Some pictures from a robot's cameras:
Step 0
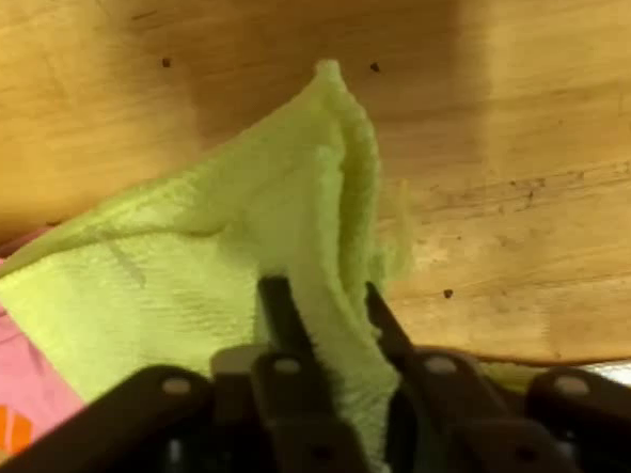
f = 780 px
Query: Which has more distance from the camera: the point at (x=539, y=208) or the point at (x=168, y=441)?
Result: The point at (x=539, y=208) is more distant.
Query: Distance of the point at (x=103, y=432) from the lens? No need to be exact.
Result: Around 10 cm.
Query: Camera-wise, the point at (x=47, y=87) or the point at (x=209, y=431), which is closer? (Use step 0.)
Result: That would be the point at (x=209, y=431).
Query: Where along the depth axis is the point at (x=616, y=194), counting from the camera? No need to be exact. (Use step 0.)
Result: I'd estimate 40 cm.
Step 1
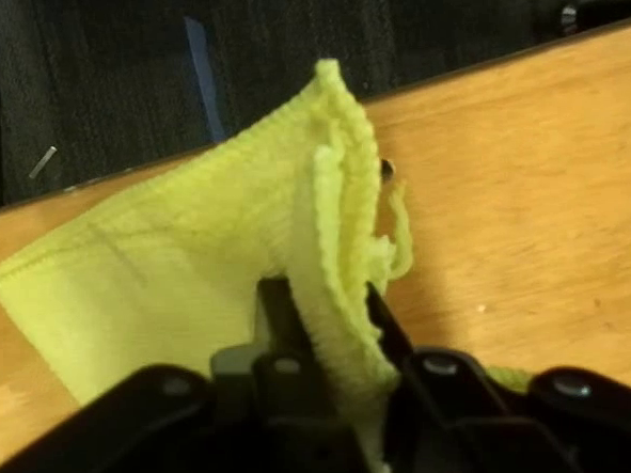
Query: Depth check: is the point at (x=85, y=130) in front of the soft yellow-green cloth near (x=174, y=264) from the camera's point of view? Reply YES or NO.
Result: NO
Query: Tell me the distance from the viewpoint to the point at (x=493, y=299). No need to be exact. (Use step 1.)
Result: The camera is 32 cm from the point at (x=493, y=299).
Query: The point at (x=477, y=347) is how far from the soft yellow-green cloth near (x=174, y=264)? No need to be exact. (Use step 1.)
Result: Roughly 17 cm in a straight line.
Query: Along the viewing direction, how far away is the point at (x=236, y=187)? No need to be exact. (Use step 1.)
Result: Looks like 18 cm.
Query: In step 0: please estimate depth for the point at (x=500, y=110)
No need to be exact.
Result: Roughly 37 cm.
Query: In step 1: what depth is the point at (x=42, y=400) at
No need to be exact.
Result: 31 cm, roughly.
